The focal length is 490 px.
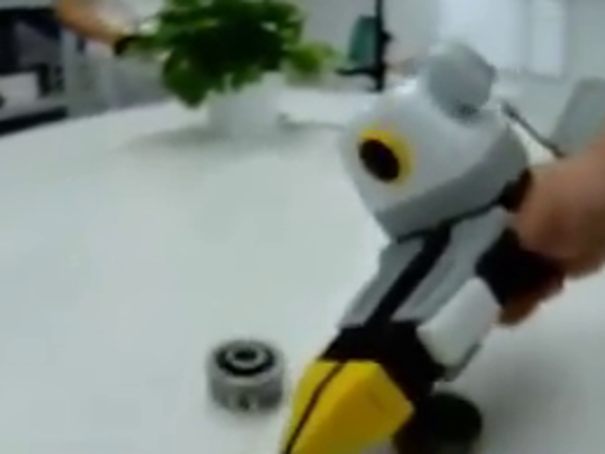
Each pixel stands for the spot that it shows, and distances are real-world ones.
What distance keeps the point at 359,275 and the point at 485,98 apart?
8.13 inches

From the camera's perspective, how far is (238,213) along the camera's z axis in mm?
521

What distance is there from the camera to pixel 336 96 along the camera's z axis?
5.544ft

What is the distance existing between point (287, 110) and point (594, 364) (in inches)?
43.15

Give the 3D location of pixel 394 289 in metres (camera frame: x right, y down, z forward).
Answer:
(0.043, 0.028, 0.224)

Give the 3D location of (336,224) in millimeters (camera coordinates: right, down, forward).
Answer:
(34, -3, 500)

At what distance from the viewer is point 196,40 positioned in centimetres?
81.0

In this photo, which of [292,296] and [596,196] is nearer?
[596,196]

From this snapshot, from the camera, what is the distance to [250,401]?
0.771ft

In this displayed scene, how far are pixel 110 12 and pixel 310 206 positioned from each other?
1222mm

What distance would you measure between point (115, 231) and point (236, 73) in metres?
0.476

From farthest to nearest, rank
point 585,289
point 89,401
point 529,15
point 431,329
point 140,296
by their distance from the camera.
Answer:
point 529,15 → point 585,289 → point 140,296 → point 89,401 → point 431,329

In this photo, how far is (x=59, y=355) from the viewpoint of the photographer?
0.264 m

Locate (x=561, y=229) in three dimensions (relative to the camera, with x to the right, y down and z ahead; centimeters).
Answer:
(12.2, -0.1, 21.0)

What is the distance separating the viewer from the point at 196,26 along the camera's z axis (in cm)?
79.7

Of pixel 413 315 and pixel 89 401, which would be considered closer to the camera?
pixel 413 315

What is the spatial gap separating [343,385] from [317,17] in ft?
18.415

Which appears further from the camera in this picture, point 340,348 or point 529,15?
point 529,15

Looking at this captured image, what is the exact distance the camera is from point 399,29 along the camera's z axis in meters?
5.117

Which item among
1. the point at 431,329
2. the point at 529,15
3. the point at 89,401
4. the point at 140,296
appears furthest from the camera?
the point at 529,15

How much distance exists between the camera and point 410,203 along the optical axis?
22.5 cm

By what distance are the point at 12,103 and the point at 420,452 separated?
2617 mm

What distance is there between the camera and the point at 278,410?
23.8 centimetres
